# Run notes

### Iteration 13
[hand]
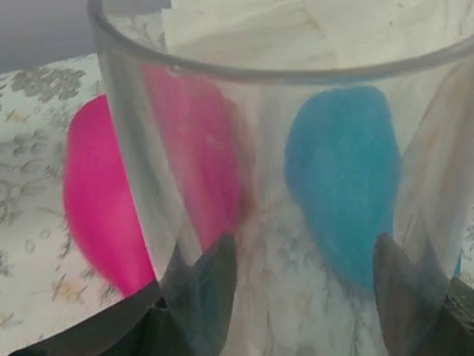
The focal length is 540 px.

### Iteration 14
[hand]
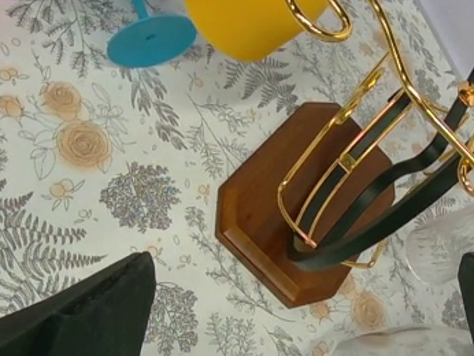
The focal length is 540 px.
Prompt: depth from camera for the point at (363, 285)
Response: 49.8 cm

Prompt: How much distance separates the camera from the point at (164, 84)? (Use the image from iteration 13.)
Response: 6.0 cm

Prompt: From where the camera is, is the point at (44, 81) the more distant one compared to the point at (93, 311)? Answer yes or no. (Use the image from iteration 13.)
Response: yes

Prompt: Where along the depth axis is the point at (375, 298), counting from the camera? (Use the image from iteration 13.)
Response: 7.7 cm

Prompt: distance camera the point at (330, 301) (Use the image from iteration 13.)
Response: 7.6 cm

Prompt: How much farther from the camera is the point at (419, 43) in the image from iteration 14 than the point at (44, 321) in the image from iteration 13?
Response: 40.2 cm

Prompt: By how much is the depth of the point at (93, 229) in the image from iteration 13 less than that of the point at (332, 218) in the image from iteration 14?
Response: 20.0 cm

